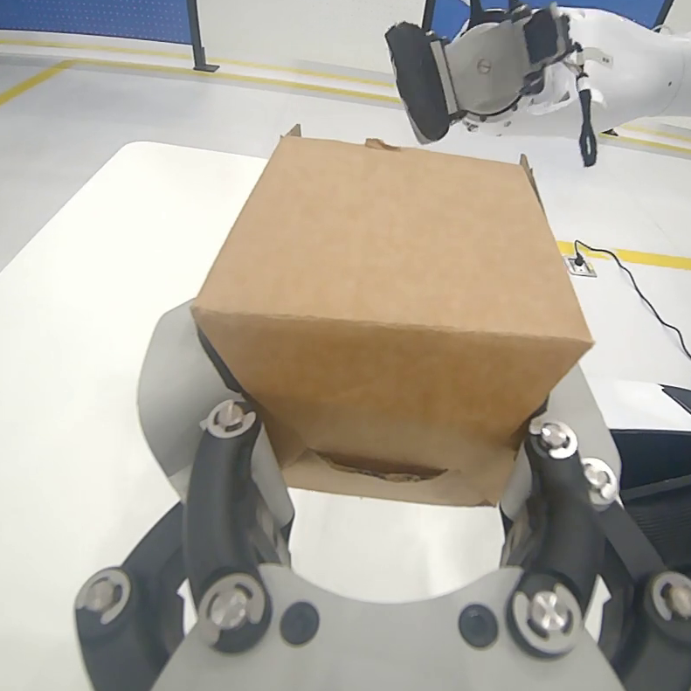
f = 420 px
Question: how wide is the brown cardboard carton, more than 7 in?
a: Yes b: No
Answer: b

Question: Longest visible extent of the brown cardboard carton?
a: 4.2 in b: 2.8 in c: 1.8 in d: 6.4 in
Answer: a

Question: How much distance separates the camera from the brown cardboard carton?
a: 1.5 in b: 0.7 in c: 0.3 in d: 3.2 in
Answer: d

